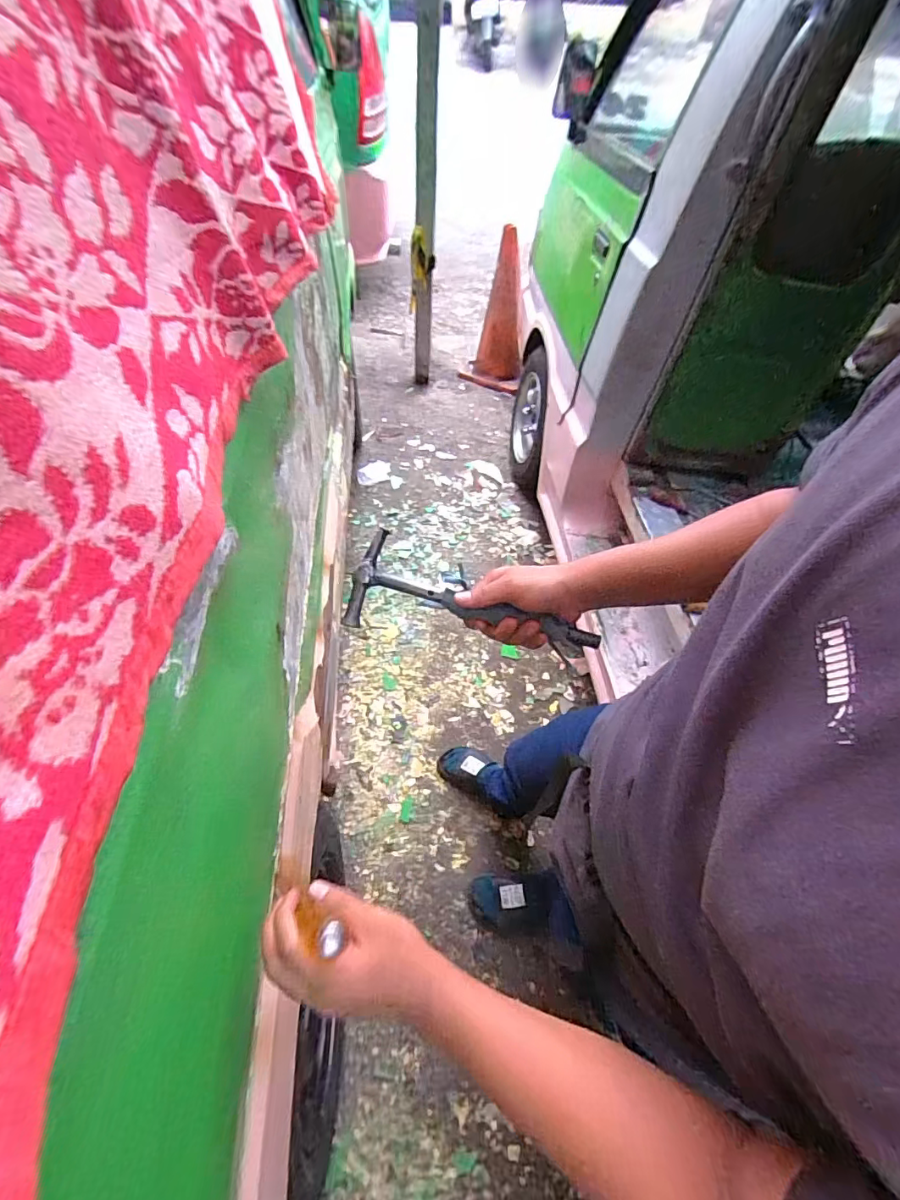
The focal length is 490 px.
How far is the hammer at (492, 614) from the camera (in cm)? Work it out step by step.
Edges: (343, 615), (601, 640)
Real size parallel to the image plane ≈ 25.8 cm
Apparent size = √((601 − 343)² + (640 − 615)²) = 259 px
Distance from the camera = focal length × real size / apparent size = 490 × 25.8 / 259 = 48.8 cm
